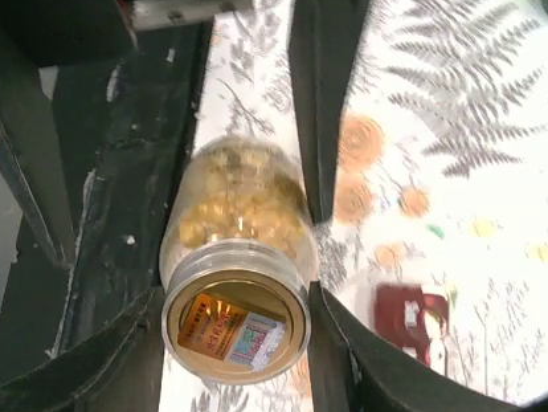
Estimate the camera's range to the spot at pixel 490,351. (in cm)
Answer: 29.6 cm
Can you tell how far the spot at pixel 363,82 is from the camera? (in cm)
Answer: 36.3 cm
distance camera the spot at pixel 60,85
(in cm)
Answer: 42.0 cm
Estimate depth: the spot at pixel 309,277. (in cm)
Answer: 15.2 cm
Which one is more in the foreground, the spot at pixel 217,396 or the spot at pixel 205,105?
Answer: the spot at pixel 217,396
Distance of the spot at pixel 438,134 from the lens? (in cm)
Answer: 34.1 cm
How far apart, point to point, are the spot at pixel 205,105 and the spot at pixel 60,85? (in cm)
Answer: 13.2 cm
